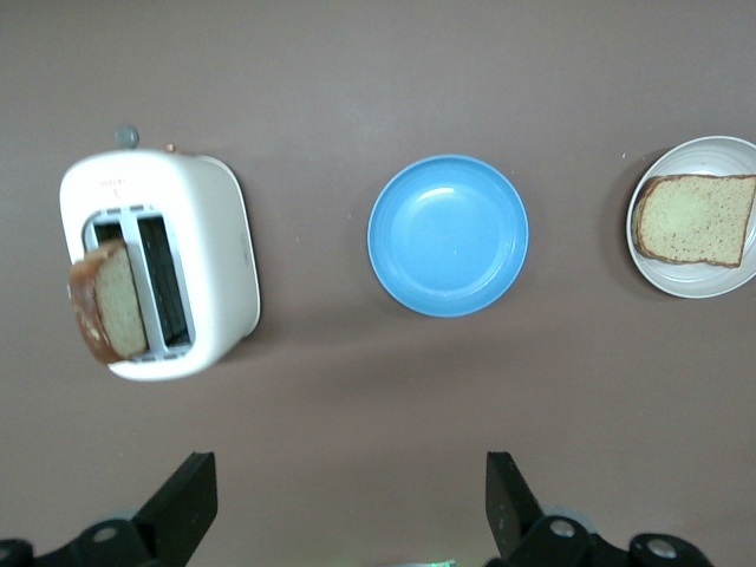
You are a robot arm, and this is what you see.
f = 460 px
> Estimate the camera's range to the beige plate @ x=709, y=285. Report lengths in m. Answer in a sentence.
The beige plate @ x=709, y=285 lies at roughly 0.586 metres from the camera.
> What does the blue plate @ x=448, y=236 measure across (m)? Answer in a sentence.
The real width of the blue plate @ x=448, y=236 is roughly 0.199 metres.
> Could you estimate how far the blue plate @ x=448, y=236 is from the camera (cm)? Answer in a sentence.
The distance from the camera to the blue plate @ x=448, y=236 is 58.2 centimetres.
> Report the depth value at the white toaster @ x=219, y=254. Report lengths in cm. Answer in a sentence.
In this image, the depth of the white toaster @ x=219, y=254 is roughly 46.8 centimetres.
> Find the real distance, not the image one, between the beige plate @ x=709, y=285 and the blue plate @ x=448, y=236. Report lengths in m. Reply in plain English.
Straight-line distance, the beige plate @ x=709, y=285 to the blue plate @ x=448, y=236: 0.344 metres.
